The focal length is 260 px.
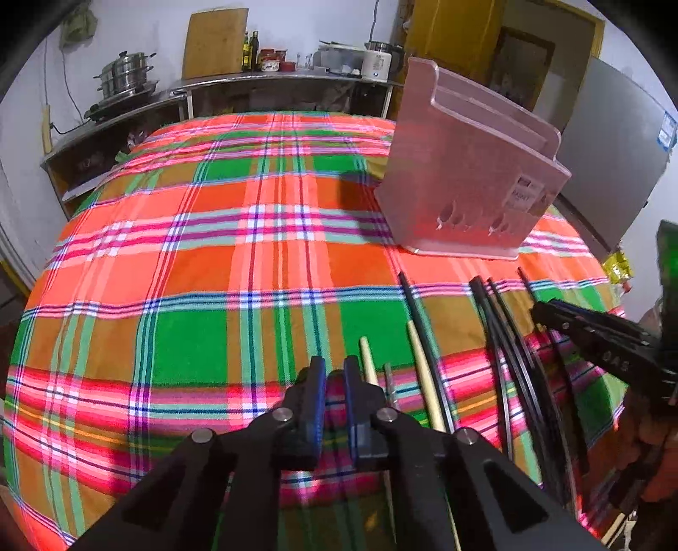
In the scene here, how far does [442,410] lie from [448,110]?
6.82 inches

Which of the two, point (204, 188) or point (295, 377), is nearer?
point (295, 377)

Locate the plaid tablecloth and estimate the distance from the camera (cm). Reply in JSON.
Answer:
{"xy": [190, 263], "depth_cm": 15.4}

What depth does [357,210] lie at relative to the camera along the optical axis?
0.710ft

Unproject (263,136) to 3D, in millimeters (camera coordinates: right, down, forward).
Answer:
(-92, -204, 279)

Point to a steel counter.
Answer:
(169, 98)

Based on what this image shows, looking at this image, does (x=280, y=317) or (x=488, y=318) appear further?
(x=488, y=318)

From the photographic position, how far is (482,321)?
0.165m

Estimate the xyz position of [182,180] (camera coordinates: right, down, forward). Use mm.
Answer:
(-154, -116, 209)

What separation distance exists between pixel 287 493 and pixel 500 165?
22.6cm

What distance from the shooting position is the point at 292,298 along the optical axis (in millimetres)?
152

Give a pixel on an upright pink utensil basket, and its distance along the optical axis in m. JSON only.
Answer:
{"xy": [466, 182], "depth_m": 0.149}

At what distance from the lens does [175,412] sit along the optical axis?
0.336 ft

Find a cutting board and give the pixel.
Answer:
(213,43)

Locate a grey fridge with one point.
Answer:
[614,148]

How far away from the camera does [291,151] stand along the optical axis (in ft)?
0.846

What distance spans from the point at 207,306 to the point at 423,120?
0.184m

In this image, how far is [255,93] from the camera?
1.063 metres

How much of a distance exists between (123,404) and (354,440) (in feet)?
0.402

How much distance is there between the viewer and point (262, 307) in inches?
5.72

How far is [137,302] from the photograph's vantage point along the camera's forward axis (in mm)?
131

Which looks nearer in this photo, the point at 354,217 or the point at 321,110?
the point at 354,217
